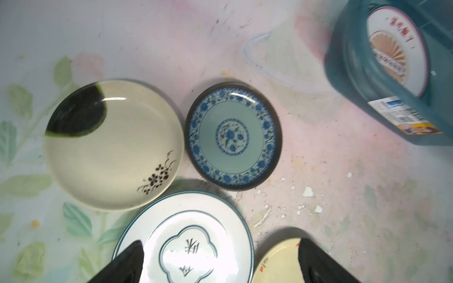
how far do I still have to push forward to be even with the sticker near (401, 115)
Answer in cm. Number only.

20.7

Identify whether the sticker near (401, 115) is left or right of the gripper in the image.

right

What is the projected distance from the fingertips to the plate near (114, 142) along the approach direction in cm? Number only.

12.6

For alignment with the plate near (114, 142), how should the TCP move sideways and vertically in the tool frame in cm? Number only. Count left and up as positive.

+13.9, +0.6

